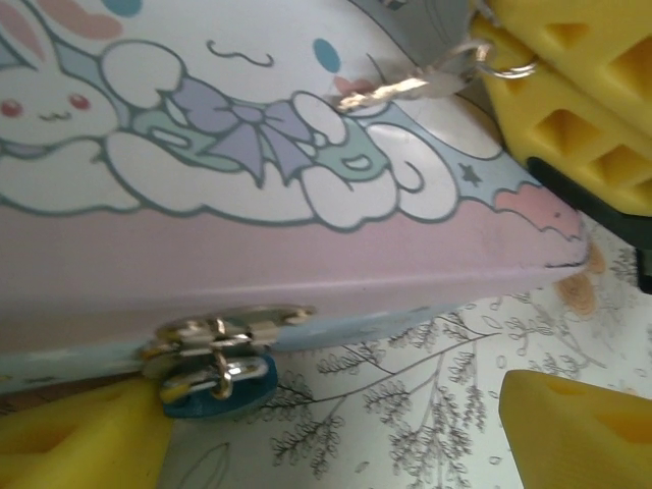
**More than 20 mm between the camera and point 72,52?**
Yes.

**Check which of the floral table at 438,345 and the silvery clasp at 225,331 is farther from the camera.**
The floral table.

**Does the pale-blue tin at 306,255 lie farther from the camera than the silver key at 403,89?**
No.

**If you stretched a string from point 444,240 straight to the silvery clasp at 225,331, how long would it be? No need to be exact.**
39 mm.

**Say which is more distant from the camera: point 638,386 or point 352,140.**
Point 638,386.

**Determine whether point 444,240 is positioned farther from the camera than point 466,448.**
No.

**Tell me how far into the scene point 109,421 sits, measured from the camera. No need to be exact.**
69 mm.

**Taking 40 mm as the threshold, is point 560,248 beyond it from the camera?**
Yes.

